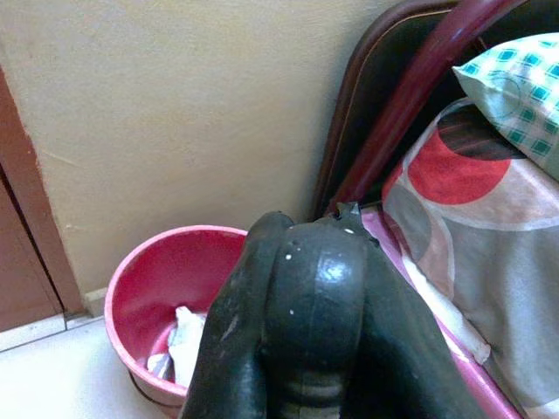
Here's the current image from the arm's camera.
What is the distance between the camera and point (442, 109)? -> 0.503 m
I'd like the distance from the camera to point (42, 18). -> 0.339 m
does point (2, 381) sit closer to the lens than point (8, 189) does -> No
Has point (236, 135) got more than 0.4 m of space between it and the camera? -> Yes
In this picture, how far from the camera is point (403, 202)? -> 0.552 m
